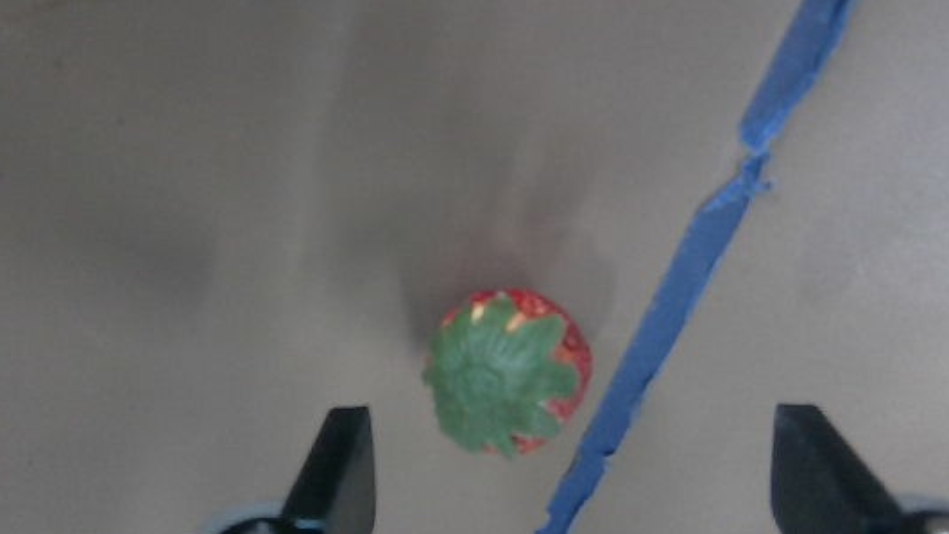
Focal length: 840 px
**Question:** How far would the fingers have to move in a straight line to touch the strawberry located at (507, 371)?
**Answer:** Roughly 23 mm.

